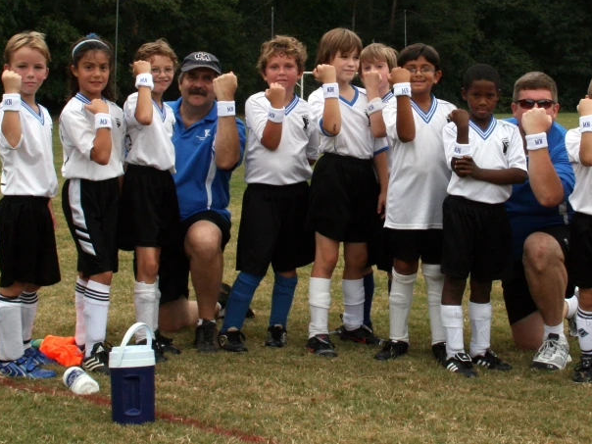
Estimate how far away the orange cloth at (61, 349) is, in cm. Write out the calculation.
Opposite edges: (39, 350), (82, 350)
True span ≈ 24.5 cm
Span in pixels = 82 − 39 = 43 px
Focal length ≈ 930 px
Depth = focal length × true span ÷ span in pixels = 930 × 24.5 ÷ 43 = 529.9 cm
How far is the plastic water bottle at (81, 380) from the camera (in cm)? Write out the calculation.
Opposite edges: (68, 368), (96, 393)
True span ≈ 18.7 cm
Span in pixels = √((96 − 68)² + (393 − 368)²) = 38 px
Depth = focal length × true span ÷ span in pixels = 930 × 18.7 ÷ 38 = 457.7 cm
